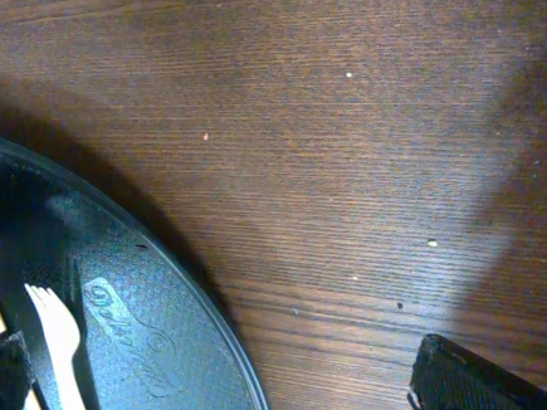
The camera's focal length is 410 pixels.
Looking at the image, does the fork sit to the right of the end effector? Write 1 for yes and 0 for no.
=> 0
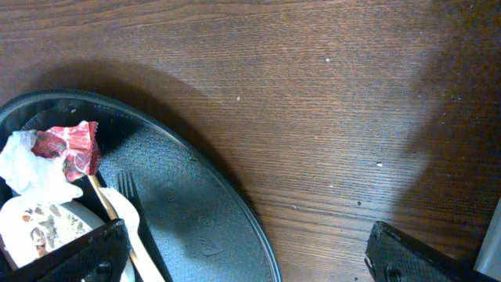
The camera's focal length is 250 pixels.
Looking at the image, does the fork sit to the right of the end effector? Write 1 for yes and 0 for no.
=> 0
